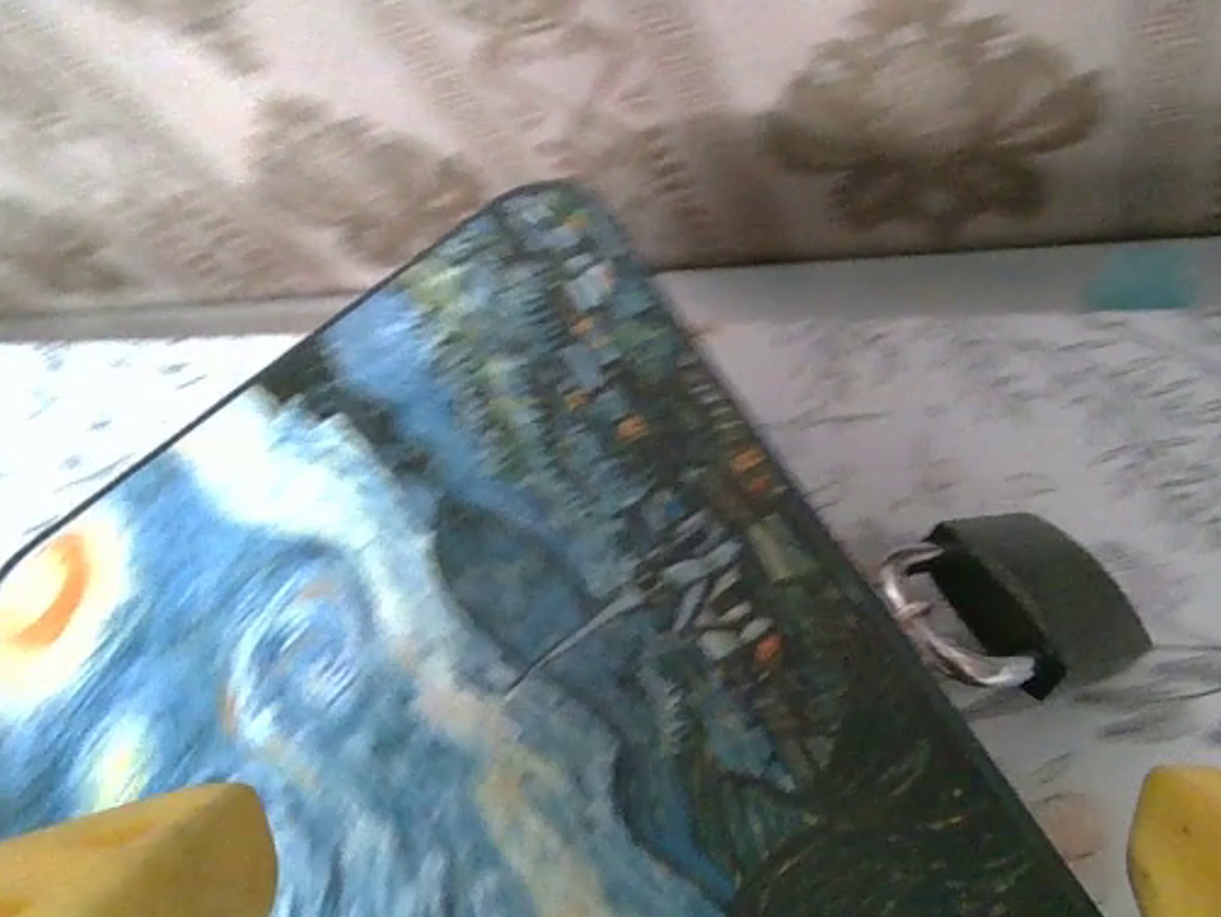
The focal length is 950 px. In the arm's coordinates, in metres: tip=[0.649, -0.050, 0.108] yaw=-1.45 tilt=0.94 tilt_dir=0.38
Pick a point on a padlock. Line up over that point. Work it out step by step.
Padlock: at (1049, 619)
Spot straight below the gripper: (750, 836)
Gap right in the image ~ 0.037 m
Gap up in the image ~ 0.035 m
Image right, in the arm's axes = (cos(yaw), sin(yaw)) = (cos(-1.45), sin(-1.45)) = (0.121, -0.993)
Image up, in the arm's axes = (-sin(yaw), cos(yaw)) = (0.993, 0.121)
Move = gap right * image right + gap up * image up = 0.037 * (0.121, -0.993) + 0.035 * (0.993, 0.121) = (0.039, -0.033) m
Target = tip + move = (0.649, -0.050) + (0.039, -0.033) = (0.688, -0.083) m
Length of the move = sqrt(0.039**2 + (-0.033)**2) = 0.051 m
Lined up before moving (within 0.02 m)? 0.051 >= 0.02, so no
